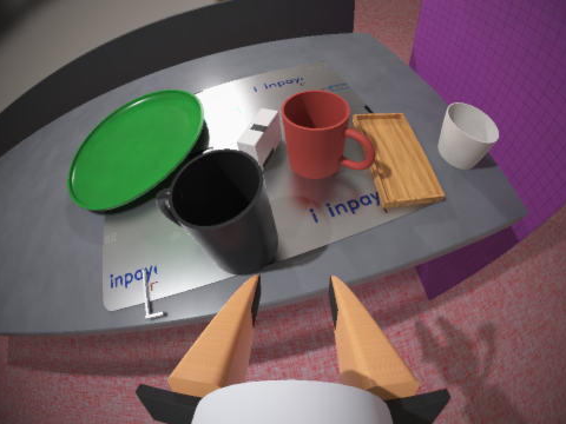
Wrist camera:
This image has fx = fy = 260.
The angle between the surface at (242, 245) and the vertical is 0°.
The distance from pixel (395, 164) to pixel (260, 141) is 17.3 cm.
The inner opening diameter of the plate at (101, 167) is 26.3 cm.
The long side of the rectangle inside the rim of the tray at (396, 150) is 14.9 cm.
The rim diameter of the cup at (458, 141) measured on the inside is 7.8 cm.
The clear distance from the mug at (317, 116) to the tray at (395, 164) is 1.9 cm.
